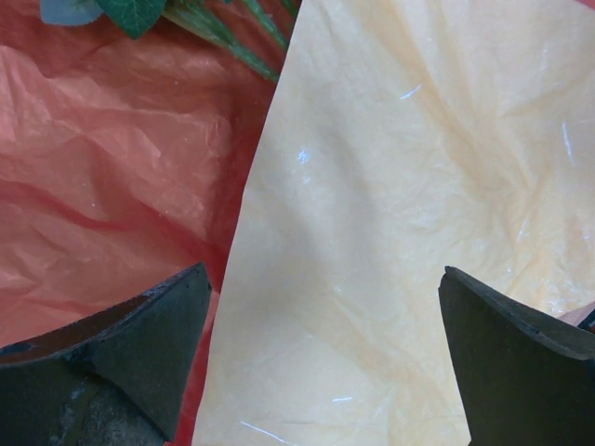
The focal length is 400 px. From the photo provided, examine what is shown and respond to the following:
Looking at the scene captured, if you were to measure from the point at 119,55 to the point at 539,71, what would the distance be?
0.22m

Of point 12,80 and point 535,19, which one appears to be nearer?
point 12,80

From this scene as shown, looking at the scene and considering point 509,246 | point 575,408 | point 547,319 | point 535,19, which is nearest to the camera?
point 575,408

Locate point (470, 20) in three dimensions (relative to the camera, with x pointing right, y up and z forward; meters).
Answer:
(0.087, 0.101, 0.194)

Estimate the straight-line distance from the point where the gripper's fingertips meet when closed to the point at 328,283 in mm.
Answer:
47

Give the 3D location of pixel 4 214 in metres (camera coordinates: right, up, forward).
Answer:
(-0.120, 0.004, 0.172)

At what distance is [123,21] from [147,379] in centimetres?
14.5

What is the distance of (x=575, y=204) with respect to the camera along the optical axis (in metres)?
0.24

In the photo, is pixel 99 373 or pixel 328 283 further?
pixel 328 283

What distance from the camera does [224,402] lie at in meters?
0.19

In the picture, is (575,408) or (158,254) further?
(158,254)

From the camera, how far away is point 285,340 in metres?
0.19

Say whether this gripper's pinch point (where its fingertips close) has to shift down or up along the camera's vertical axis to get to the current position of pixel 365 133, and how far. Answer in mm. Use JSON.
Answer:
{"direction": "up", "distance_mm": 61}

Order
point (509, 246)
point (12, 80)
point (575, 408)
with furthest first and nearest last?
point (509, 246) → point (12, 80) → point (575, 408)

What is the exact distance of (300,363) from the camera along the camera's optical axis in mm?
195

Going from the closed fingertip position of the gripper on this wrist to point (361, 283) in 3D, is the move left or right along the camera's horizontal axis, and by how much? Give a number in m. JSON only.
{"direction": "right", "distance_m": 0.023}

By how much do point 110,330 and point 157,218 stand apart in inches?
4.60

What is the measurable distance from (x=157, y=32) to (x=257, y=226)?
0.353 feet

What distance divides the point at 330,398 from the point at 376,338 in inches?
1.53

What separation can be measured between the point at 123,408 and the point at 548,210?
258mm

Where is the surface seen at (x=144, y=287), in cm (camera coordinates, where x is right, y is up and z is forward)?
(-7.0, -3.0, 18.9)

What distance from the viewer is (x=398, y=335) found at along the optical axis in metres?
0.22

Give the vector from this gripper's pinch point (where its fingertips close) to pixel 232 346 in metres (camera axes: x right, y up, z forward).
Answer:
(-0.039, -0.037, 0.035)

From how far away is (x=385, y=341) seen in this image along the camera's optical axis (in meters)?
0.22

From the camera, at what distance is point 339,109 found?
0.593 feet

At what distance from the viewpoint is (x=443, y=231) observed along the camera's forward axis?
220 millimetres

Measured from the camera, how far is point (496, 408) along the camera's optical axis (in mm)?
96
